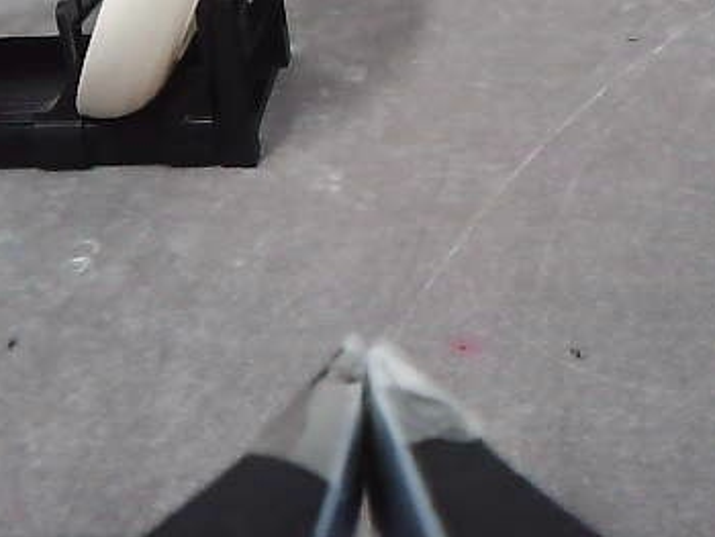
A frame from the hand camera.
Q1. How far away does the surface at 456,280 sit from the point where this was shot?
A1. about 33.8 cm

Q2. How far into the scene is the surface at 9,45, counting from the camera?
A2. about 50.2 cm

Q3. The surface at 170,162 and the surface at 237,421: which one is nearer to the camera?
A3. the surface at 237,421

Q4. Where along the depth axis is the surface at 207,254, counting from the camera?
A4. about 36.3 cm

Q5. Estimate the camera's range to the surface at 436,272.
A5. about 34.2 cm

Q6. how far apart the surface at 436,272 and the surface at 178,164
A6. about 14.3 cm

